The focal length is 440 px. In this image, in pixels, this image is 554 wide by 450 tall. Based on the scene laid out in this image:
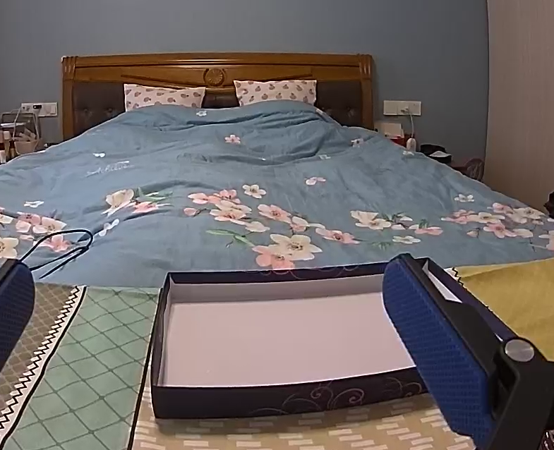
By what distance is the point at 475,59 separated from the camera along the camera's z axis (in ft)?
8.082

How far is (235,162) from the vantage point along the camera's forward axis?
1407 millimetres

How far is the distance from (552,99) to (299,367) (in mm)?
2253

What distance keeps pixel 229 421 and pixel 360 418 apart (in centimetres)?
9.3

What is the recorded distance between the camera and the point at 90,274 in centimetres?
59.8

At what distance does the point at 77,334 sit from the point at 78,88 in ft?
7.327

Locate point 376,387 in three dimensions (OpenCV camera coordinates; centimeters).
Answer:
(7.6, 12.2, 30.2)

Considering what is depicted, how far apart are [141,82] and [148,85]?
0.050 m

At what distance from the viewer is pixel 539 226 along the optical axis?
0.903 meters

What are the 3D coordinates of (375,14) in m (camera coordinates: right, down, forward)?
(0.625, -1.207, 2.318)

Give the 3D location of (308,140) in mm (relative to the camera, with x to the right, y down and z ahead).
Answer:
(142, -367, 1876)

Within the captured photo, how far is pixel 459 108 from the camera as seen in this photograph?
255.8 centimetres

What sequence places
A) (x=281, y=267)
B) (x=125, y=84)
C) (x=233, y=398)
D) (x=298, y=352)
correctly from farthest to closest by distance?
(x=125, y=84)
(x=281, y=267)
(x=298, y=352)
(x=233, y=398)

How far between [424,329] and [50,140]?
2687 millimetres

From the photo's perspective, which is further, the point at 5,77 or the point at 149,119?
the point at 5,77

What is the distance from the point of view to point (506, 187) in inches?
96.06

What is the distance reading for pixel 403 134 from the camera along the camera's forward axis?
254.4 centimetres

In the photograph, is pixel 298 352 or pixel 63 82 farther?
pixel 63 82

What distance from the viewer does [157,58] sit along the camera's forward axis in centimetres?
221.7

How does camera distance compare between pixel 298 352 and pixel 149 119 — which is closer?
pixel 298 352

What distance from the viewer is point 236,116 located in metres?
2.064

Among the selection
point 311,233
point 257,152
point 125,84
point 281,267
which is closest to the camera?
point 281,267

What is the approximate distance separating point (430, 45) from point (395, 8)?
31.5 cm
